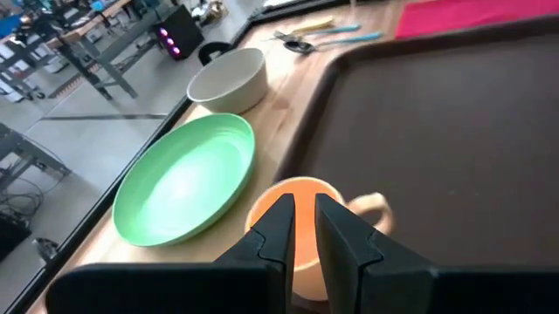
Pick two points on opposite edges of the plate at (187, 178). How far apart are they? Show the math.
Physical span ≈ 24.8 cm
Opposite edges: (127, 240), (246, 121)
Apparent span = √((246 - 127)² + (240 - 121)²) = 168 px
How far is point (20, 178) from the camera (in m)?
3.269
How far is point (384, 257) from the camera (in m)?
0.062
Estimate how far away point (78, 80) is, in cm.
455.7
